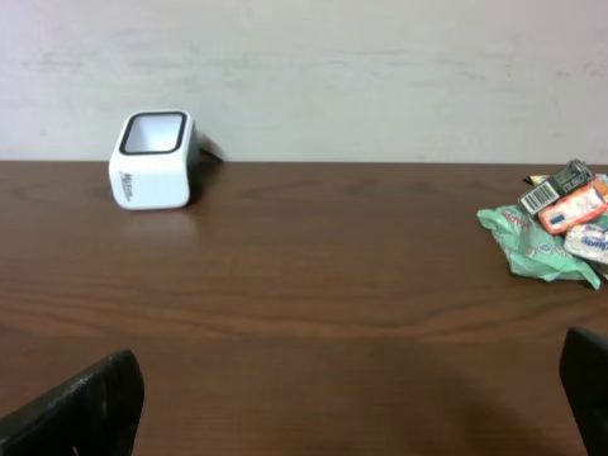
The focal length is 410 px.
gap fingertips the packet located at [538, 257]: 325 mm.
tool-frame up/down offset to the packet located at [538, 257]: Down 107 mm.
